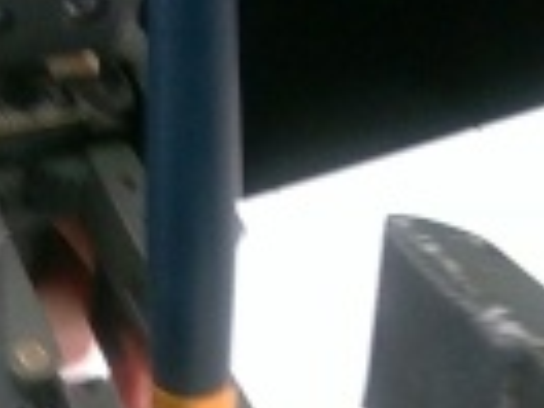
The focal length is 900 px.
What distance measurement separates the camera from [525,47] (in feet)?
3.973

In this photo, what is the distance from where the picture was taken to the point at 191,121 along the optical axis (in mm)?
95

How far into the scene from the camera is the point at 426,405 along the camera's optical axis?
93 millimetres

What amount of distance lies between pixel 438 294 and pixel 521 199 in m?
0.402

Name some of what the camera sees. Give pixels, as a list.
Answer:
- brush (195, 236)

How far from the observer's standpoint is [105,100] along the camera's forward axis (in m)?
0.198

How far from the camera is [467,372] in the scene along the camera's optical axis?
8.5 cm

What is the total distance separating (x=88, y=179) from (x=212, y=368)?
0.080 metres

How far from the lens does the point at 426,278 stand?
94mm

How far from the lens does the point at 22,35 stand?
0.618ft

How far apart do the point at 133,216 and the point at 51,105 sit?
1.21 inches

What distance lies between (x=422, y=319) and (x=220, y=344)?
0.039 meters

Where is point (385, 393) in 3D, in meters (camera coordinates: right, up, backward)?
(0.013, -0.022, -0.103)

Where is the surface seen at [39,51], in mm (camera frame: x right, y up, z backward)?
(-51, 33, -195)

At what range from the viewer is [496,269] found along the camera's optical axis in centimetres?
9.4
